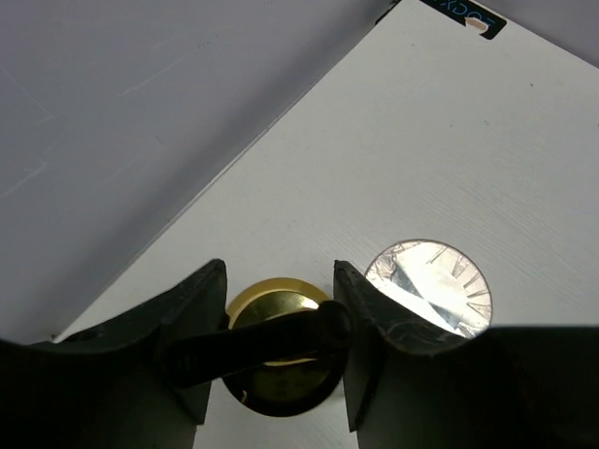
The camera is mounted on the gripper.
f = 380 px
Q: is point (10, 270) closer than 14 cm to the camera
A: No.
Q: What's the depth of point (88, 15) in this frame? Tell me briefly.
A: Depth: 23.4 cm.
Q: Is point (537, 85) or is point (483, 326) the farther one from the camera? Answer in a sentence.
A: My answer is point (537, 85).
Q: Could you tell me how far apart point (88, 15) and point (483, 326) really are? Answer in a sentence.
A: I'd say 29.4 cm.
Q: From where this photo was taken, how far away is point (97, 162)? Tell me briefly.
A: About 31.0 cm.
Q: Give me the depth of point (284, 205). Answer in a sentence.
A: The depth is 38.8 cm.
